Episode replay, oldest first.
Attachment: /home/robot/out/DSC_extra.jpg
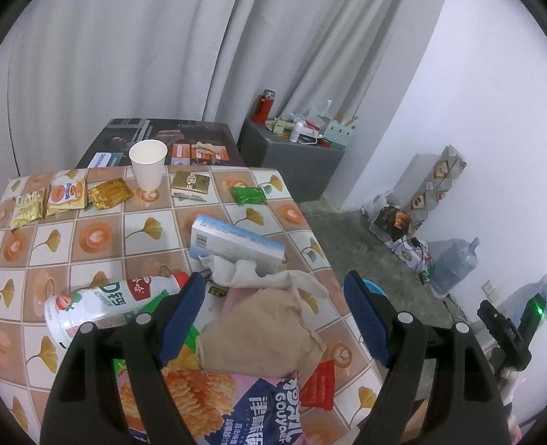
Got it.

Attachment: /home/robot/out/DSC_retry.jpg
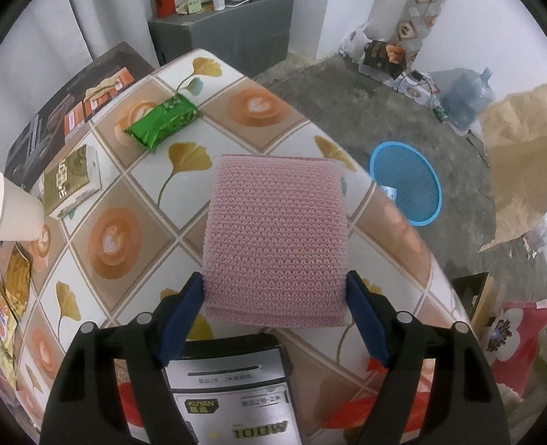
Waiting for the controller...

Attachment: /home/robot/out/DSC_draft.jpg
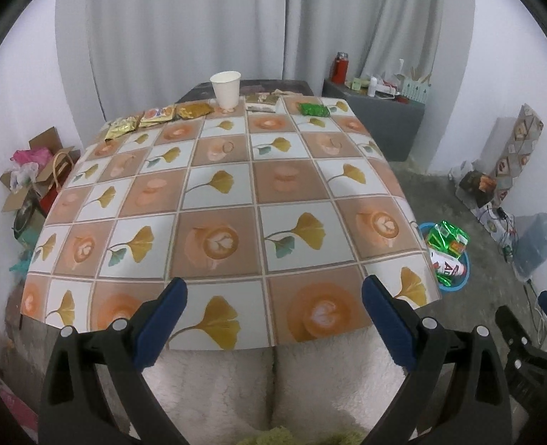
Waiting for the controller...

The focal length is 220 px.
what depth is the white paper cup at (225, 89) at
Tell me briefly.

I'd say 432 mm.

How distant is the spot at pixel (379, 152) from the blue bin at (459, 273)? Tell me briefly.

Looks like 474 mm.

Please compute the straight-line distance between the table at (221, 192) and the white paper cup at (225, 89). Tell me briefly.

Around 309 mm.

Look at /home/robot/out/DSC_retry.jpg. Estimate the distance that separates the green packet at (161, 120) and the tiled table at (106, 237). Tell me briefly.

Around 121 mm, point to point.

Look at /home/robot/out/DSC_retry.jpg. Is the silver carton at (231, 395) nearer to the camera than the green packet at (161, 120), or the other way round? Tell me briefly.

the silver carton

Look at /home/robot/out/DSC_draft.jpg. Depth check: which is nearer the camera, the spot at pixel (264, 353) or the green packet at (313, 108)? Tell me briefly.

It's the spot at pixel (264, 353).

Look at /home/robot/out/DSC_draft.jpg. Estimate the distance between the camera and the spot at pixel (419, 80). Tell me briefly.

Its depth is about 853 mm.

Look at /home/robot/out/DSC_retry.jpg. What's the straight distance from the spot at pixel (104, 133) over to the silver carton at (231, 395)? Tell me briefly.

About 282 mm apart.

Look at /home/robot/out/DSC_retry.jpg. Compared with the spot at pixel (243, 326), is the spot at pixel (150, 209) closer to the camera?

No.

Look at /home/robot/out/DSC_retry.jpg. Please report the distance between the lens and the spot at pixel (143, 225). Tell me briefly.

Looks like 163 mm.

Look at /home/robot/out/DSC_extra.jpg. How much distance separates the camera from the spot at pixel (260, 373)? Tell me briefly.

The spot at pixel (260, 373) sits about 173 mm away.

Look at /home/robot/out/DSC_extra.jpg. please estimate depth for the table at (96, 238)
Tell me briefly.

About 269 mm from the camera.

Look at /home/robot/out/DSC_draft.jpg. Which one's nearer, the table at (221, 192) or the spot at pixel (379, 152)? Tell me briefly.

The closer one is the table at (221, 192).

